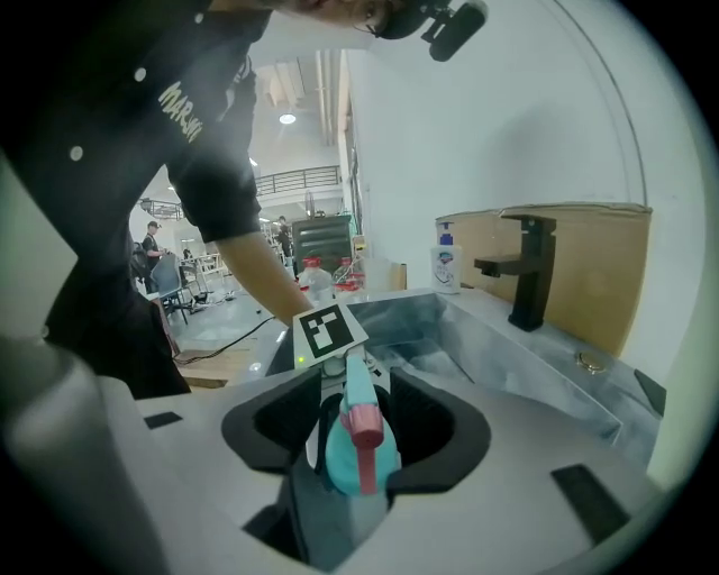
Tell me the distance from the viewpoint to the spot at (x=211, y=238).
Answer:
22.3 cm
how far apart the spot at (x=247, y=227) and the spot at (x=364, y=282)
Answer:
79.2 cm
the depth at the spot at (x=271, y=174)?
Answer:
374.0 cm
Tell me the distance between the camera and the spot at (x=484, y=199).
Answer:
35.8 cm
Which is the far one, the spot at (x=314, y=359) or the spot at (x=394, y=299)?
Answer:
The spot at (x=394, y=299)
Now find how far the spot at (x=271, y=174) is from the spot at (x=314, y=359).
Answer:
518.9 cm
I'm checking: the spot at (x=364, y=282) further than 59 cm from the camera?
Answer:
Yes
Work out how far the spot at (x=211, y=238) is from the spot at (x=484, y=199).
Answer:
60.9 cm
